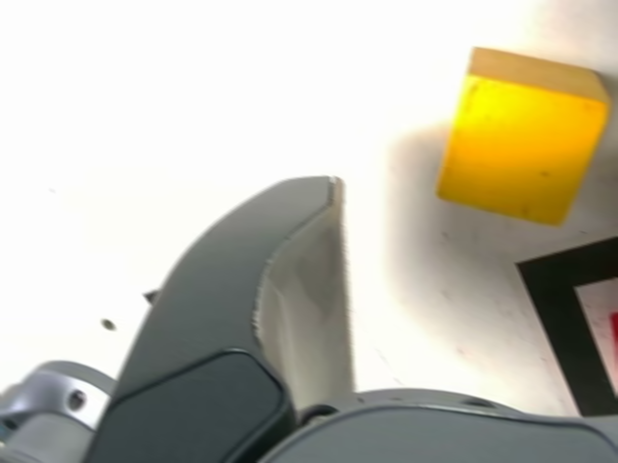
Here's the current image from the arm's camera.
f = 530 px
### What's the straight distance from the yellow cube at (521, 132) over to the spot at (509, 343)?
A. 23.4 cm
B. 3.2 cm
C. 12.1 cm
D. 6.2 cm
C

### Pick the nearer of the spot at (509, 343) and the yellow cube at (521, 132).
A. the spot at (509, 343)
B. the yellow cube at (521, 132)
B

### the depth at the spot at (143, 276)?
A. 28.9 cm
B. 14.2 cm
A

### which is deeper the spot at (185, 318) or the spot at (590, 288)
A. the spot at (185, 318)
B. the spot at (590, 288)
B

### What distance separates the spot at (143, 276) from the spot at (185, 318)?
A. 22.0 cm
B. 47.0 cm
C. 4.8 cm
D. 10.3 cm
A

